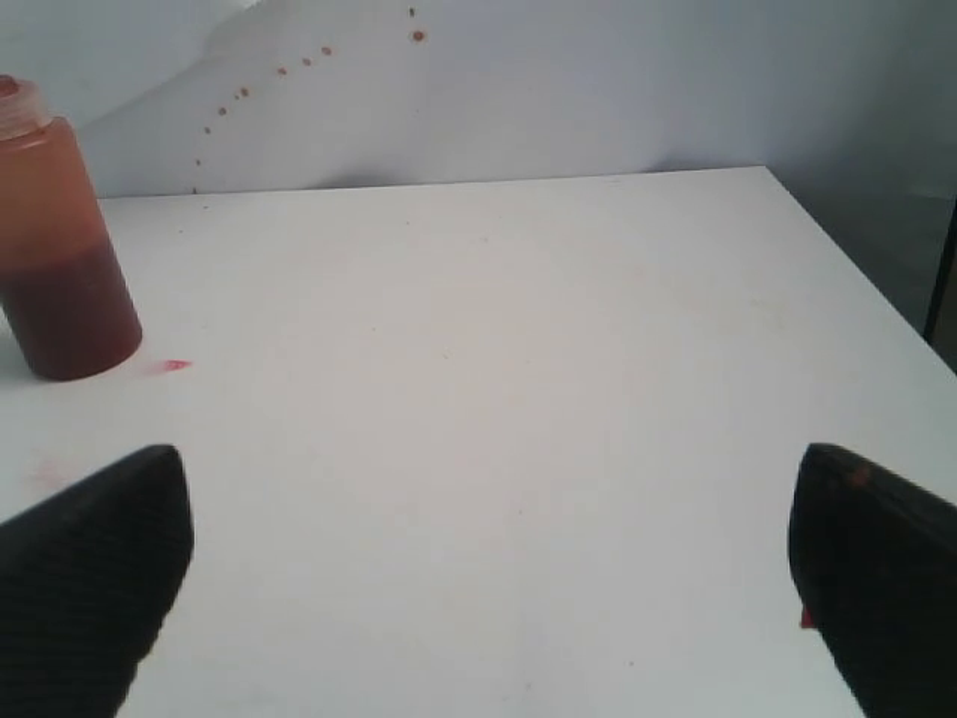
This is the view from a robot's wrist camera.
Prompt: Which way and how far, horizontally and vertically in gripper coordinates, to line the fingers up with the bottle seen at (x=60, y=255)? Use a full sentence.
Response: The alignment correction needed for the bottle seen at (x=60, y=255) in the gripper's frame is 9.4 inches left and 1.4 inches down.

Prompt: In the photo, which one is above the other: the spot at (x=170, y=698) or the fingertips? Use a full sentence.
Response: The fingertips appear above the spot at (x=170, y=698) in the photo.

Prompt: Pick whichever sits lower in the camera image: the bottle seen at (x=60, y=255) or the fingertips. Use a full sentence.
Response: In the camera image, the fingertips appear lower than the bottle seen at (x=60, y=255).

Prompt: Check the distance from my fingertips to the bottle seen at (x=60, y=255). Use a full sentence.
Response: The bottle seen at (x=60, y=255) is located 15.7 inches from the end effector's fingertips.

